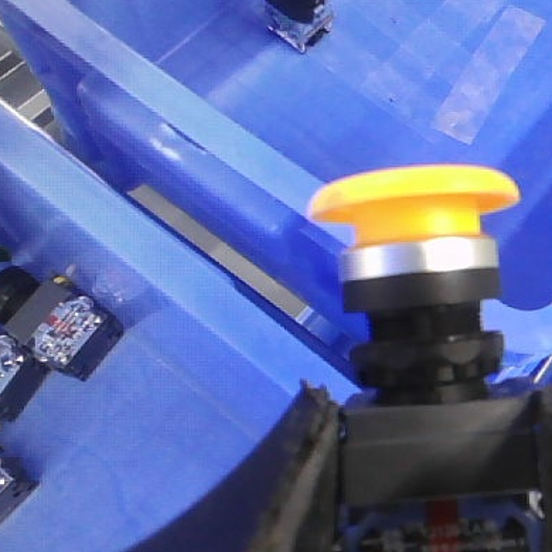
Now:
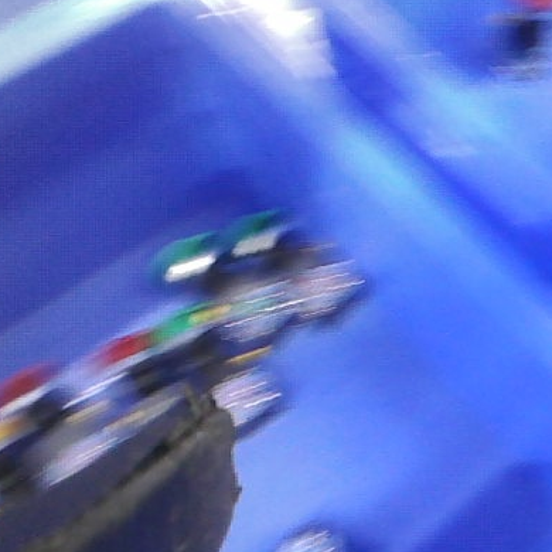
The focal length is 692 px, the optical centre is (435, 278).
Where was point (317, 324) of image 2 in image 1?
[57, 377]
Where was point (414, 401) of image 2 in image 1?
[189, 446]
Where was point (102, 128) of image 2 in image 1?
out of view
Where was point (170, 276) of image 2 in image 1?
out of view
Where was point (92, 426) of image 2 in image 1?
out of view
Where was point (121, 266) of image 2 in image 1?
out of view
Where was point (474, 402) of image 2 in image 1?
[258, 435]
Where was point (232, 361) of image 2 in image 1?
out of view
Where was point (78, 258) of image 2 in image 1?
out of view
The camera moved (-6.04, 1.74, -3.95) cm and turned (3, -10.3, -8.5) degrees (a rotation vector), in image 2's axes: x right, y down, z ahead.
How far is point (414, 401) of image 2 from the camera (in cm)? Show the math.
Same point in image 1: (189, 446)
Lens distortion: small
Without the rotation = (189, 446) rotated by (-3, 10.3, 8.5) degrees = (296, 448)
Disparity in x = 296 − 414 = -118 px
Pixels from centre = 296 − 435 = -139 px
Depth = (focal length × move right − pixels from centre × move ahead) / disparity = (692 × (-6.04) − (-139) × (-3.95)) / (-118) = (-4179.68 − 549.05) / (-118) = -4728.73 / (-118) = 40.1 cm
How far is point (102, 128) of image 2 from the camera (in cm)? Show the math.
Same point in image 1: out of view, so can't triangulate
Estimated depth ≈ 36.3 cm
